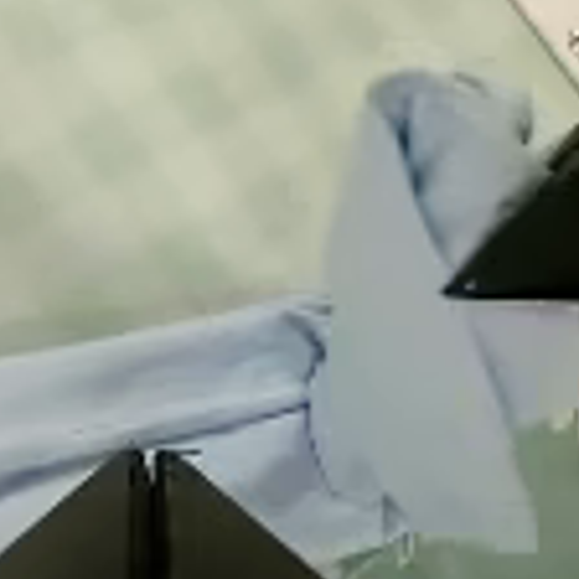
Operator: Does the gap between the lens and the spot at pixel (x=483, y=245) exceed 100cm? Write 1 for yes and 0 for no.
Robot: 0
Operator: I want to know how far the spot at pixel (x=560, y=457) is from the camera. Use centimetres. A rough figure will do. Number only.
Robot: 77
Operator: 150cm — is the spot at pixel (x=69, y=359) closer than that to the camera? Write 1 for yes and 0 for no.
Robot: 1
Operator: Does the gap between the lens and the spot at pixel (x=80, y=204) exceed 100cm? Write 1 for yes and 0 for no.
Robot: 0
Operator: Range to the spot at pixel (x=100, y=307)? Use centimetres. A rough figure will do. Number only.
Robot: 63
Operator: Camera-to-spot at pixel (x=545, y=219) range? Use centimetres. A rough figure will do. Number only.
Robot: 49
